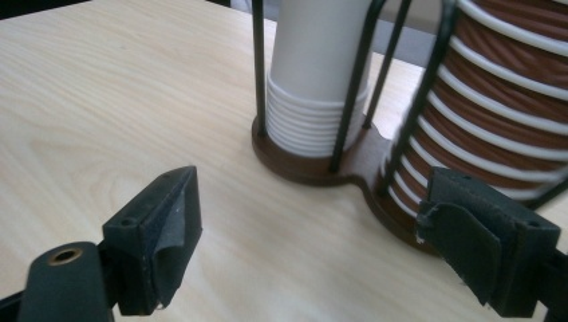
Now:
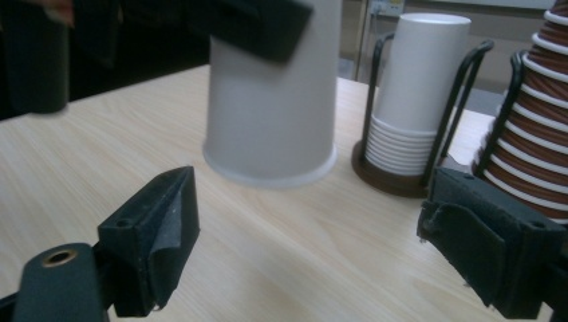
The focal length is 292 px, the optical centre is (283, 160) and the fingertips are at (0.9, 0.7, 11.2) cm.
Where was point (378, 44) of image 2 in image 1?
out of view
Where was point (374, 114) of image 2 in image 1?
[269, 77]
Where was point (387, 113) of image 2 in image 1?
[286, 77]
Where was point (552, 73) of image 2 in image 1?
[494, 21]
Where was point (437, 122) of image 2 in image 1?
[344, 90]
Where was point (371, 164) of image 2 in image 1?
[273, 142]
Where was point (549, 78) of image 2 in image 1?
[489, 30]
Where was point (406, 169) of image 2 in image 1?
[312, 150]
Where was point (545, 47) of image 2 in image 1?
out of view
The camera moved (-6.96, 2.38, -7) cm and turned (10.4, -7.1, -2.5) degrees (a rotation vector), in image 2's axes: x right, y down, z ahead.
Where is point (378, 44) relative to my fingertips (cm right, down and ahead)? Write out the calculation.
Match in image 1: out of view, so can't triangulate
Estimated depth ≈ 24.8 cm
Right of the camera = (x - centre x) * depth / focal length = (378 - 283) * 24.8 / 292 = 8.1 cm
Down from the camera = (y - centre y) * depth / focal length = (44 - 160) * 24.8 / 292 = -9.9 cm
Offset = (right, down, depth) - fingertips = (8.1, -9.9, 24.8) - (0.9, 0.7, 11.2) = (7.2, -10.6, 13.6) cm
Between the fingers? no
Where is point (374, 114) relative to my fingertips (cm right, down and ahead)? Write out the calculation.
Match in image 1: (269, 77)
Lens distortion: small
Corrected for the turn = (269, 77) rotated by (-10.4, 7.1, 2.5) degrees = (308, 132)
Shift in x = 308 - 374 = -66 px
Pixels from centre = 308 - 283 = 25 px
Depth = (focal length * move right - pixels from centre * move ahead) / shift = (292 * (-6.96) - 25 * (-7)) / (-66) = (-2032.32 - (-175)) / (-66) = -1857.32 / (-66) = 28.1 cm
Right of the camera = (x - centre x) * depth / focal length = (374 - 283) * 28.1 / 292 = 8.8 cm
Down from the camera = (y - centre y) * depth / focal length = (114 - 160) * 28.1 / 292 = -4.4 cm
Offset = (right, down, depth) - fingertips = (8.8, -4.4, 28.1) - (0.9, 0.7, 11.2) = (7.9, -5.1, 16.9) cm
Between the fingers? no
